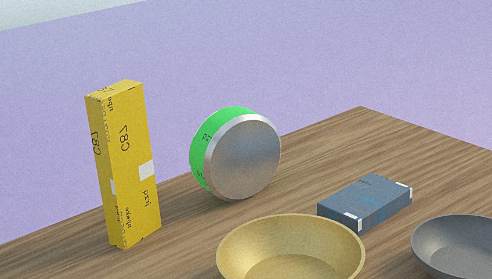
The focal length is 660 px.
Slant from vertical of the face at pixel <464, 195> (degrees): 90°
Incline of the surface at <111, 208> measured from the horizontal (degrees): 90°
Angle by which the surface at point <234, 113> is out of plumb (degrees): 89°
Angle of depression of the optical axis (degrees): 24°
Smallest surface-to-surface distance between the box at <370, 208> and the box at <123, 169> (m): 0.137 metres
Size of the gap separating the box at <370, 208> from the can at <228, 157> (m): 0.064 metres
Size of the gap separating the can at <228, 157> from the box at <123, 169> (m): 0.043 metres
